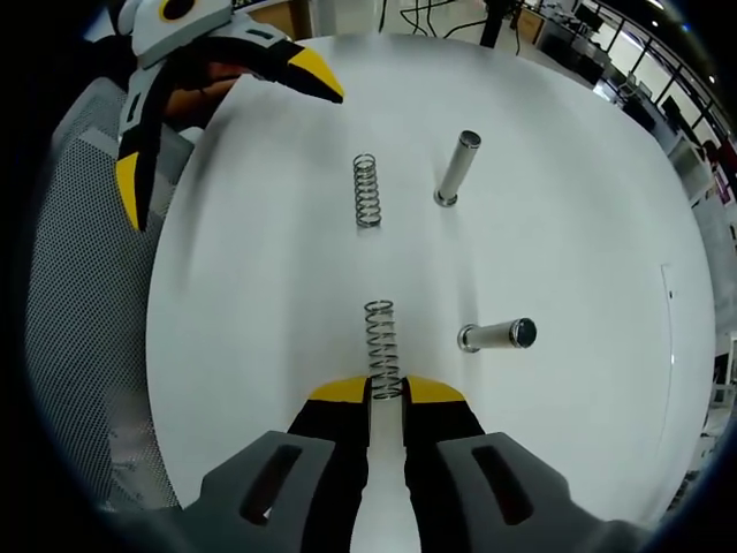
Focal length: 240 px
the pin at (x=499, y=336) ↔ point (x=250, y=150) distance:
225 mm.
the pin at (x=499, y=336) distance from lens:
86 mm.
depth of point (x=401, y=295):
137 mm.
